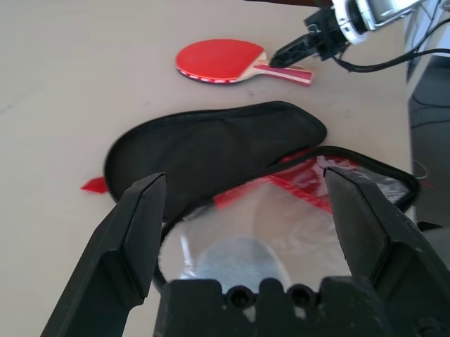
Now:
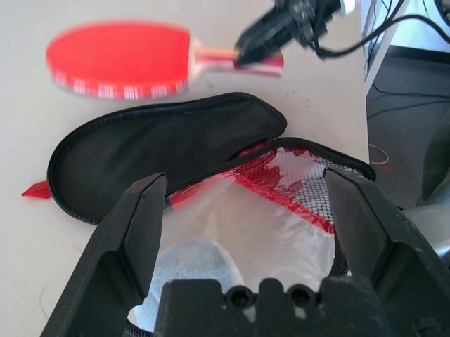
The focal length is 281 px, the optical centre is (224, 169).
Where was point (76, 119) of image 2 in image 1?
[127, 122]
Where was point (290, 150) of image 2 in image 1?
[330, 158]
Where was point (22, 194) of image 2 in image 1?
[81, 188]
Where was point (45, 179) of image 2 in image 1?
[101, 175]
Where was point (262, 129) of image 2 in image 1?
[302, 137]
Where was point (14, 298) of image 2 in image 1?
hidden
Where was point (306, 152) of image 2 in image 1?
[346, 160]
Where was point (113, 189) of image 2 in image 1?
hidden
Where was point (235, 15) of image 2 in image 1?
[275, 26]
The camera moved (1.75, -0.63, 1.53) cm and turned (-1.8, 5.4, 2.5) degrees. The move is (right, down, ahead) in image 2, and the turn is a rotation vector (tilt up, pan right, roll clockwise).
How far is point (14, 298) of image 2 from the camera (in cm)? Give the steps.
In image 1: hidden, so can't triangulate
Depth by eye ≈ 22.9 cm
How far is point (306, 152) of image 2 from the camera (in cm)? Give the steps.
In image 1: (346, 160)
Lens distortion: small
Corrected for the turn = (346, 160) rotated by (1.8, -5.4, -2.5) degrees = (315, 147)
Parallax in x = 315 - 306 = 9 px, too small to triangulate
Depth by eye ≈ 33.5 cm
